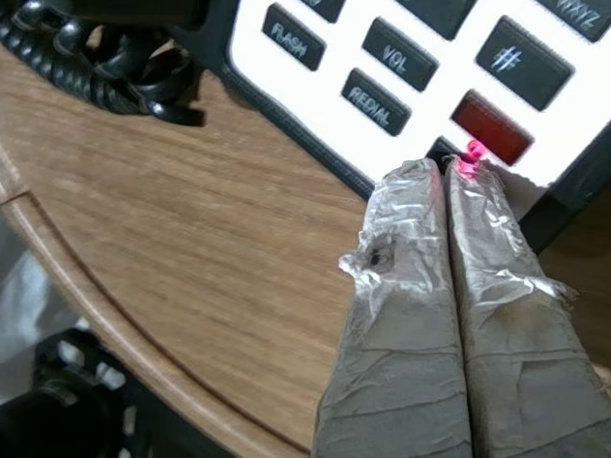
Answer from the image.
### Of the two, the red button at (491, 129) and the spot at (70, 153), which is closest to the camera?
red button at (491, 129)

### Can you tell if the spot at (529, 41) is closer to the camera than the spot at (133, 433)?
yep

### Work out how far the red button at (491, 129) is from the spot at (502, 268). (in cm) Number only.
2.6

